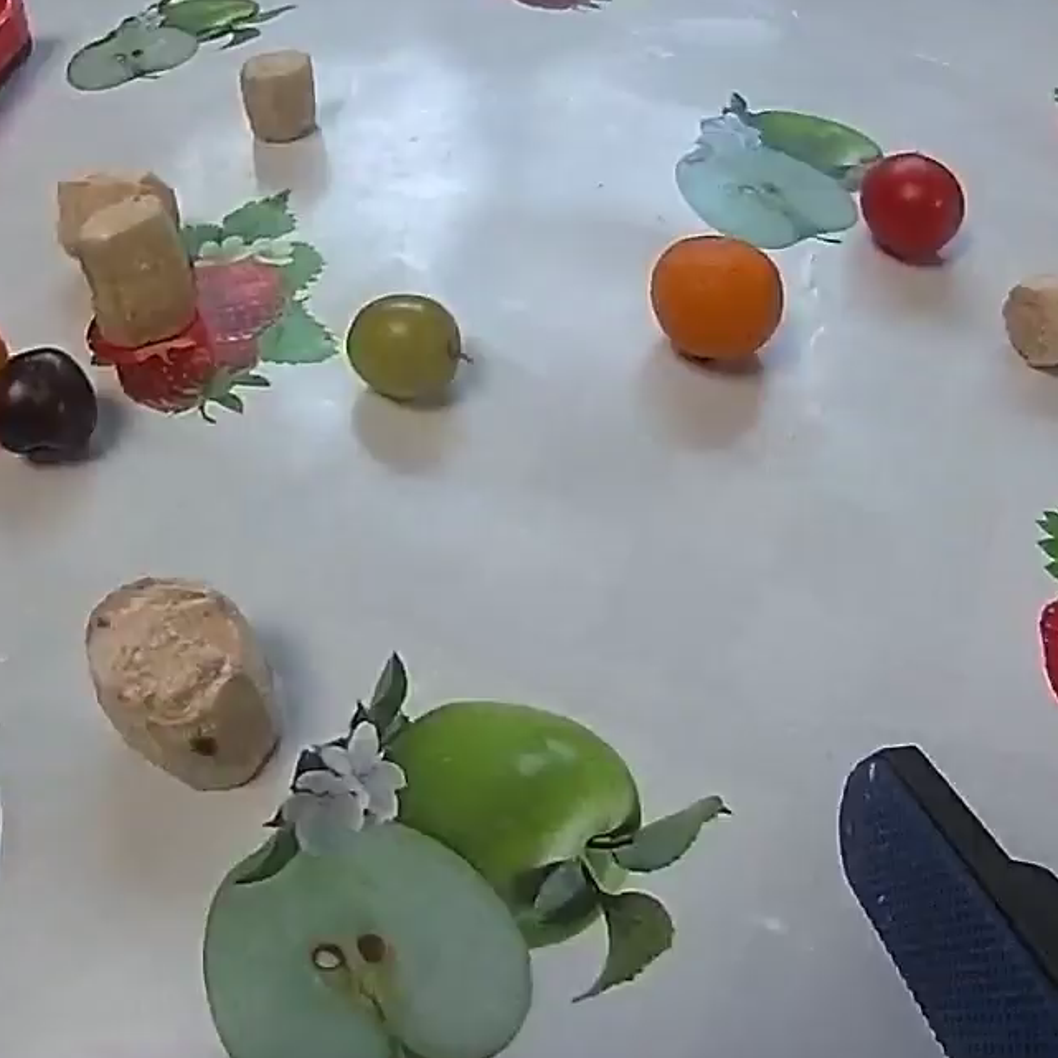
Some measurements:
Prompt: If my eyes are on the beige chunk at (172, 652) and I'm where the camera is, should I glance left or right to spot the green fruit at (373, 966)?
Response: right

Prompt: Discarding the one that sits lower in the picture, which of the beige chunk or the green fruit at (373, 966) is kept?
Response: the beige chunk

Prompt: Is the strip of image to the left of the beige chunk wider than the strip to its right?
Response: no

